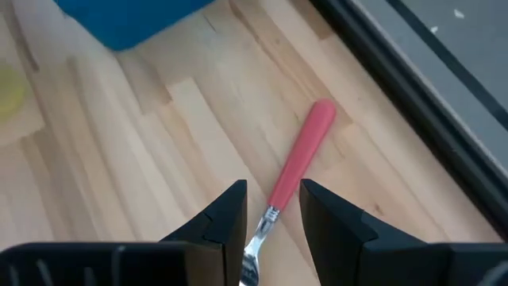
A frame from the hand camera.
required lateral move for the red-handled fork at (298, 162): right
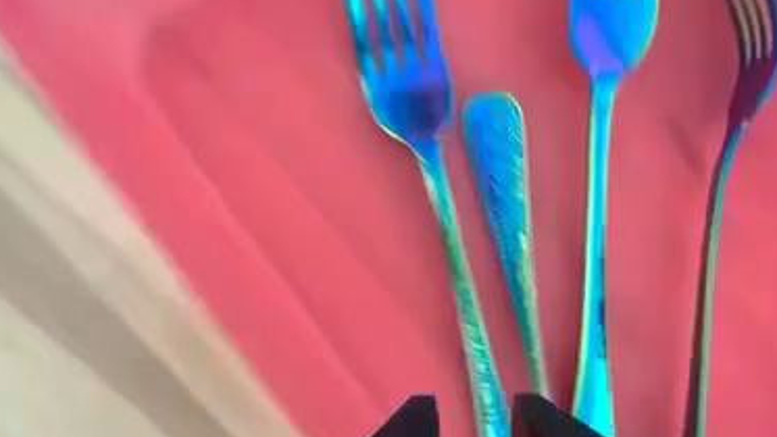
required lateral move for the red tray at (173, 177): left
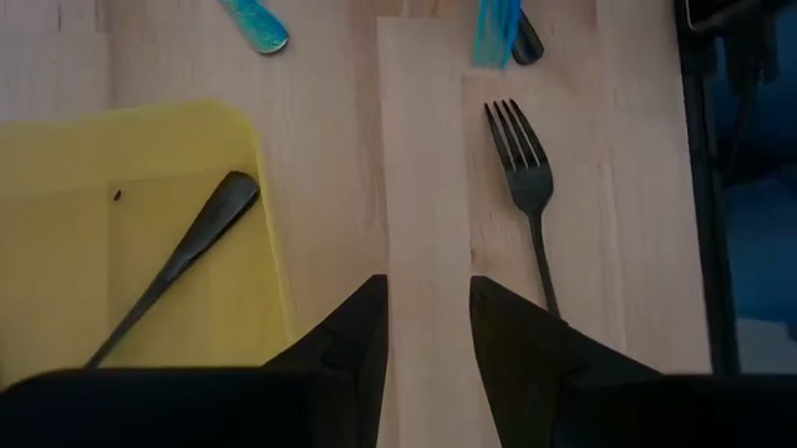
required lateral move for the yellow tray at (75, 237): left
